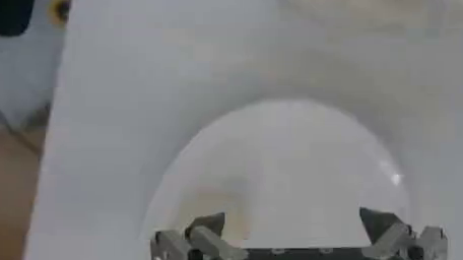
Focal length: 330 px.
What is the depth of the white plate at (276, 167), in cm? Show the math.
True size: about 27.2 cm
Edges: (164, 174), (400, 174)
Apparent size = 400 - 164 = 236 px
Distance = focal length * true size / apparent size = 330 * 27.2 / 236 = 38.0 cm
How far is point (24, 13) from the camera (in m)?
0.742
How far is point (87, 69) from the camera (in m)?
0.333
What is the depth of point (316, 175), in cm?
39.3
